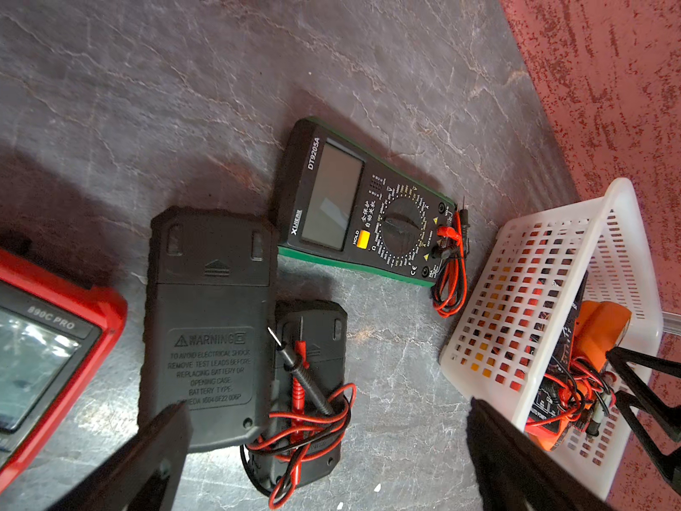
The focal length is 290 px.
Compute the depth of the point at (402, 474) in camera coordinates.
The point at (402, 474) sits about 32.9 cm away.
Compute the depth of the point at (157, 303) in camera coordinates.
The point at (157, 303) sits about 13.6 cm away.
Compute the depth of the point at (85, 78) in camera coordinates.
The point at (85, 78) sits about 13.8 cm away.
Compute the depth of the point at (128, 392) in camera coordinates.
The point at (128, 392) sits about 16.8 cm away.
